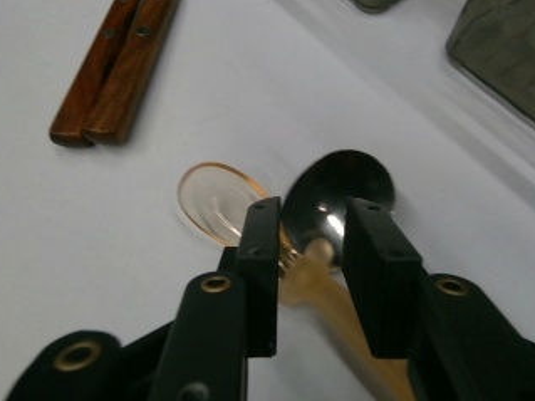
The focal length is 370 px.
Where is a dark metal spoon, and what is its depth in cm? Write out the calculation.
Pixel: (346, 175)
Opposite edges: (295, 248), (376, 159)
Apparent size = √((376 - 295)² + (248 - 159)²) = 120 px
Physical size ≈ 3.7 cm
Distance from the camera = focal length · physical size / apparent size = 370 · 3.7 / 120 = 11.4 cm
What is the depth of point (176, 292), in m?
0.131
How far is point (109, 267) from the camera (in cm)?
13.6
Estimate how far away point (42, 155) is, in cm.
16.0
